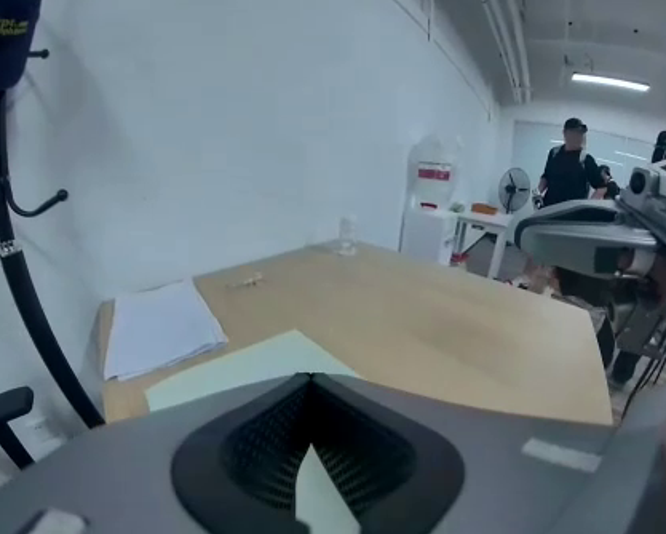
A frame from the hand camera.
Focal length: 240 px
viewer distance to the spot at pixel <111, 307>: 17.9 inches
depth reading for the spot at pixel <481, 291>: 26.8 inches
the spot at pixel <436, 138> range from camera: 50.6 inches
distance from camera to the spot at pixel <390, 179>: 52.4 inches
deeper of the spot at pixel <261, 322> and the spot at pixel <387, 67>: the spot at pixel <387, 67>
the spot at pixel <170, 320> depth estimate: 17.1 inches
